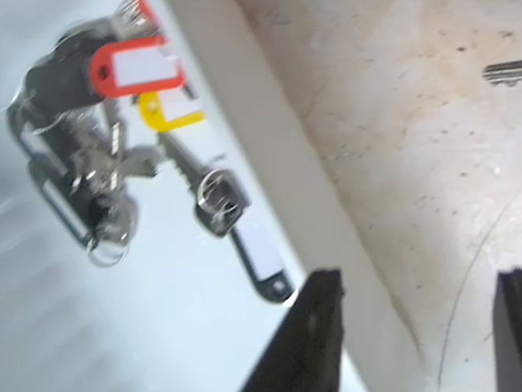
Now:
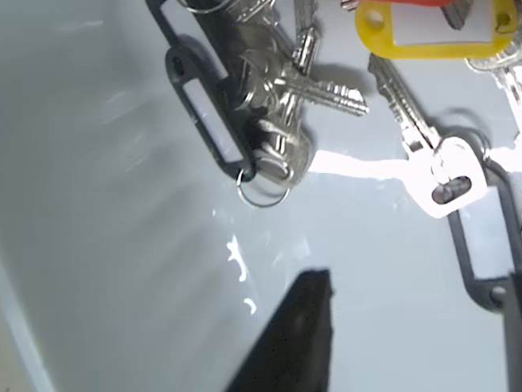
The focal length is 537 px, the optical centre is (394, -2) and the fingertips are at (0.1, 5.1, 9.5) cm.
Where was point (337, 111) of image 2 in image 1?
[145, 179]
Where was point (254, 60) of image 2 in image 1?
[81, 156]
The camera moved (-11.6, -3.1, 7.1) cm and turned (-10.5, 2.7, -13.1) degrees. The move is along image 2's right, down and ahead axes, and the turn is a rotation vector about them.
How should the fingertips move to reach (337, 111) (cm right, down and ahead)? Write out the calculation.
Same point in image 1: (145, 179)
Lens distortion: small
Corrected for the turn = (145, 179) rotated by (10.5, -2.7, 13.1) degrees = (99, 16)
Shift in x = 99 − 337 = -238 px
Pixels from centre = 99 − 394 = -295 px
Depth = (focal length × move right − pixels from centre × move ahead) ÷ shift = (537 × (-11.6) − (-295) × 7.1) ÷ (-238) = (-6229.2 − (-2094.5)) ÷ (-238) = -4134.7 ÷ (-238) = 17.4 cm
Right of the camera ≈ -1.8 cm
Down from the camera ≈ 3.4 cm
From the fingertips = (right, down, depth) − fingertips = (-1.8, 3.4, 17.4) − (0.1, 5.1, 9.5) = (-1.9, -1.7, 7.9) cm
If I closed now, would that point be between the fingertips? no
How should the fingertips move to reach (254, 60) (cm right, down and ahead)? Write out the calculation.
Same point in image 1: (81, 156)
Lens distortion: small
Corrected for the turn = (81, 156) rotated by (10.5, -2.7, 13.1) degrees = (37, -20)
Shift in x = 37 − 254 = -217 px
Pixels from centre = 37 − 394 = -357 px
Depth = (focal length × move right − pixels from centre × move ahead) ÷ shift = (537 × (-11.6) − (-357) × 7.1) ÷ (-217) = (-6229.2 − (-2534.7)) ÷ (-217) = -3694.5 ÷ (-217) = 17.0 cm
Right of the camera ≈ -4.5 cm
Down from the camera ≈ 1.8 cm
From the fingertips = (right, down, depth) − fingertips = (-4.5, 1.8, 17.0) − (0.1, 5.1, 9.5) = (-4.6, -3.3, 7.5) cm
If I closed now, would that point be between the fingertips? no
